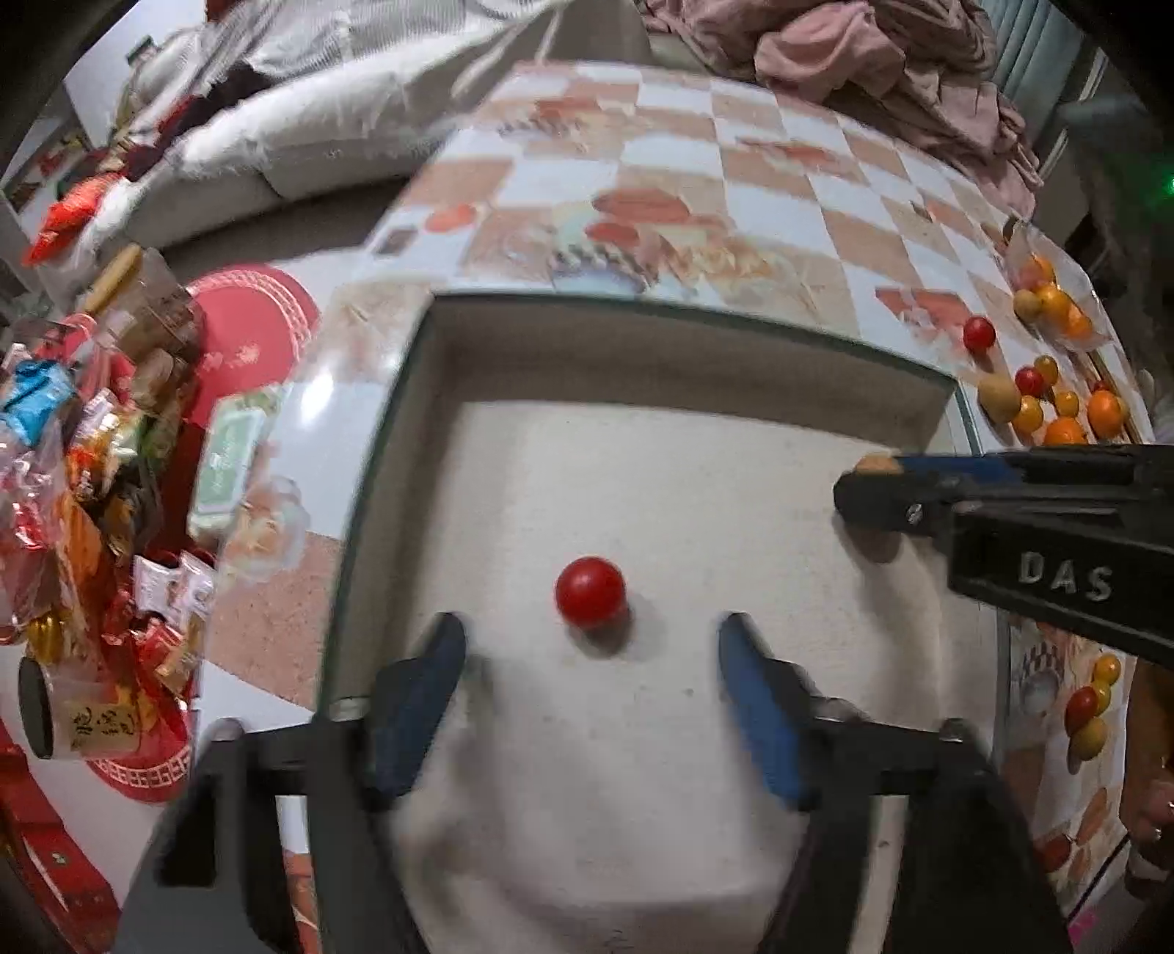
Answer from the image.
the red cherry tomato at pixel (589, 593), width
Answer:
around 2.0 centimetres
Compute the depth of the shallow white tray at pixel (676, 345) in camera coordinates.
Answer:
around 15.1 centimetres
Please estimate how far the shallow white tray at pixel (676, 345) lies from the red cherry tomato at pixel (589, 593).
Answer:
around 9.2 centimetres
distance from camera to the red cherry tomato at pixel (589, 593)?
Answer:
around 11.6 centimetres
